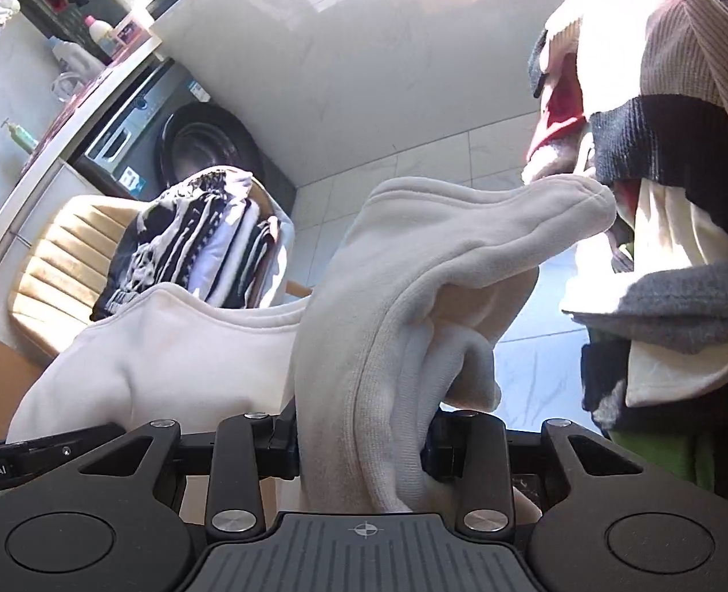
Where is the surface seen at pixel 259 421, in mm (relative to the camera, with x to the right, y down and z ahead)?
(-24, 29, 95)

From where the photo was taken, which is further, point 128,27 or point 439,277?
point 128,27

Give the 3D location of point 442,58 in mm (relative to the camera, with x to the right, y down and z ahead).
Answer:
(226, -678, 1087)

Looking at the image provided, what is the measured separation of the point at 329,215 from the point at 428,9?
857 millimetres

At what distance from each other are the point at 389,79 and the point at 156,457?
1301 millimetres

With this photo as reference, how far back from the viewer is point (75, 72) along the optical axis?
1364 mm

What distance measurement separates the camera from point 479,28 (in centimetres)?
98.0

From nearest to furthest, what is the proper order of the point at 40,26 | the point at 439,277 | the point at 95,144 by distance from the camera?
the point at 439,277 → the point at 95,144 → the point at 40,26

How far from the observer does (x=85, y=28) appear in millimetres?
1294

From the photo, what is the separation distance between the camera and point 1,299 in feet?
2.459

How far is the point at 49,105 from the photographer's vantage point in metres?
1.338

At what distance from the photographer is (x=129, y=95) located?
1.139 m

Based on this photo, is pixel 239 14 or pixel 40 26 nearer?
pixel 239 14

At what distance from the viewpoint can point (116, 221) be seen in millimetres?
1016

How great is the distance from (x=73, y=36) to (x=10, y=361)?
4.967ft

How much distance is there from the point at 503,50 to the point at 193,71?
3.272 feet

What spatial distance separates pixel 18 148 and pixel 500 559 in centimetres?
191.0

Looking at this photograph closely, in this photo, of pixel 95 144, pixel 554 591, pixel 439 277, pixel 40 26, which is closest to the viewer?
pixel 554 591

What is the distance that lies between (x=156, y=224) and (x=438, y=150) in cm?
97.9

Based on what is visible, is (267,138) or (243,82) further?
(267,138)

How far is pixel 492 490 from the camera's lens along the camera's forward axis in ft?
0.215

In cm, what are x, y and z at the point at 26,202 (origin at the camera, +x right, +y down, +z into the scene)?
(-85.7, -23.9, 82.7)

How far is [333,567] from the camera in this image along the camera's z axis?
5.0 centimetres
